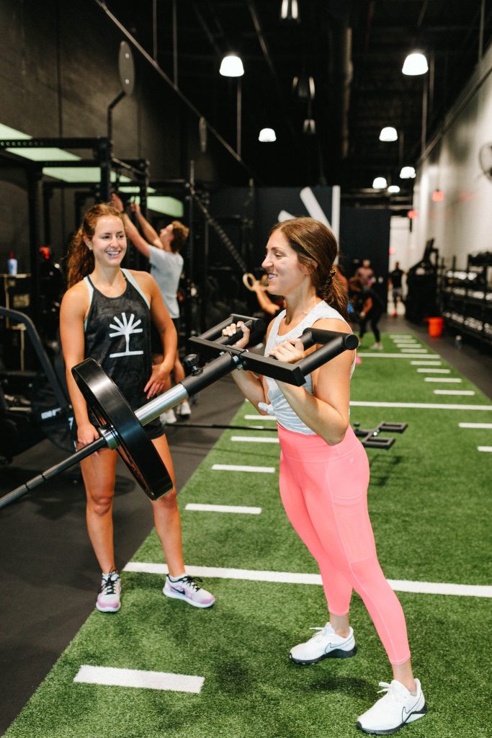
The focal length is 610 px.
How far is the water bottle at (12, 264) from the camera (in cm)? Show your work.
Opposite edges: (11, 252), (13, 276)
Physical span ≈ 22.3 cm
Apparent span = √((13 − 11)² + (276 − 252)²) = 24 px
Distance from the camera = focal length × physical span / apparent span = 610 × 22.3 / 24 = 566.8 cm
